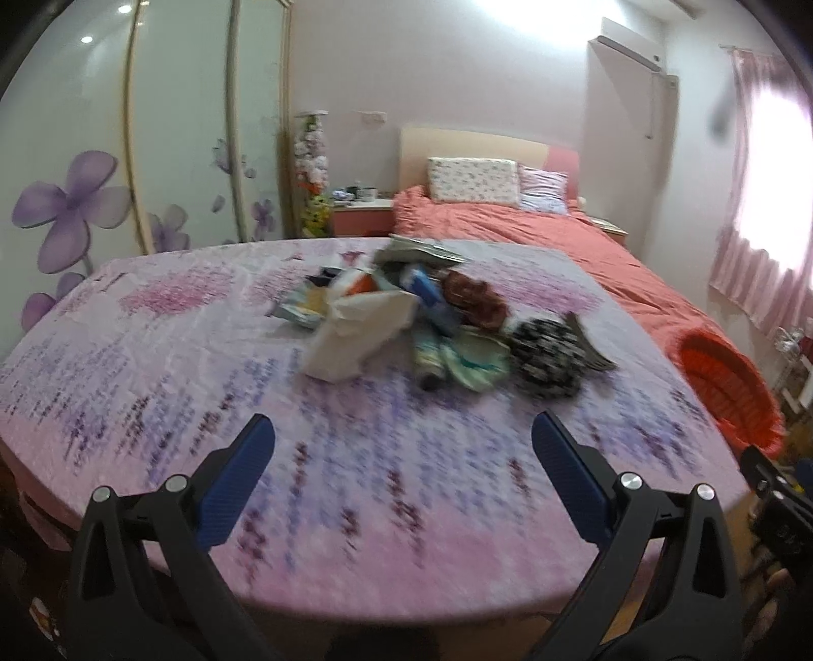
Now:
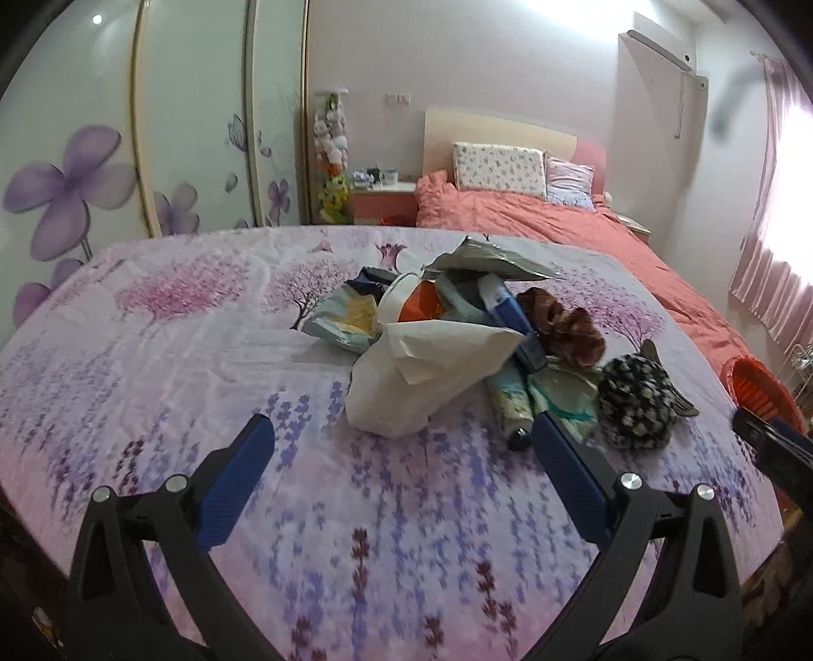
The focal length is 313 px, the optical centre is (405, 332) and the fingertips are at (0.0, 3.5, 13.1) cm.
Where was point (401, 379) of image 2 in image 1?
[336, 336]
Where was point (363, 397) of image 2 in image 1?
[311, 352]
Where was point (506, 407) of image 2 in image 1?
[417, 356]
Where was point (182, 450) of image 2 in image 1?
[179, 399]
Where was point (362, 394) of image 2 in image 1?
[310, 350]
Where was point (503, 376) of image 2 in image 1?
[420, 337]
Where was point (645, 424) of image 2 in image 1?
[545, 370]
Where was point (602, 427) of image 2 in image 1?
[514, 378]
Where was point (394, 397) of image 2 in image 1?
[331, 349]
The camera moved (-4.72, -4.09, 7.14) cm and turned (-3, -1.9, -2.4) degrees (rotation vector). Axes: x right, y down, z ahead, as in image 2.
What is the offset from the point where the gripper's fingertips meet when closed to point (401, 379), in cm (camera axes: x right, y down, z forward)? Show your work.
In image 1: (336, 336)
Lens distortion: small
With the camera's turn undone = (336, 336) rotated by (3, 1.9, 2.4) degrees = (347, 317)
Shift in y = 317 − 379 = -62 px
Pixels from centre = 317 − 332 = -15 px
Depth = (focal length × move down − pixels from centre × move ahead) / shift = (313 × (-4.09) − (-15) × 7.14) / (-62) = (-1280.17 − (-107.1)) / (-62) = -1173.07 / (-62) = 18.9 cm
Right of the camera = (x − centre x) × depth / focal length = (401 − 405) × 18.9 / 313 = -0.2 cm
Down from the camera = (y − centre y) × depth / focal length = (379 − 332) × 18.9 / 313 = 2.8 cm
Offset = (right, down, depth) − fingertips = (-0.2, 2.8, 18.9) − (0.0, 3.5, 13.1) = (-0.2, -0.7, 5.8) cm
Would the fingertips close on that exact spot? no
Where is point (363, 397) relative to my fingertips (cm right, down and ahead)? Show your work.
In image 1: (311, 352)
Lens distortion: small
With the camera's turn undone = (311, 352) rotated by (3, 1.9, 2.4) degrees = (322, 332)
Shift in y = 332 − 397 = -65 px
Pixels from centre = 332 − 332 = 0 px
Depth = (focal length × move down − pixels from centre × move ahead) / shift = (313 × (-4.09) − 0 × 7.14) / (-65) = (-1280.17 − 0) / (-65) = -1280.17 / (-65) = 19.7 cm
Right of the camera = (x − centre x) × depth / focal length = (363 − 405) × 19.7 / 313 = -2.6 cm
Down from the camera = (y − centre y) × depth / focal length = (397 − 332) × 19.7 / 313 = 4.1 cm
Offset = (right, down, depth) − fingertips = (-2.6, 4.1, 19.7) − (0.0, 3.5, 13.1) = (-2.6, 0.6, 6.6) cm
Would the fingertips close on that exact spot? no
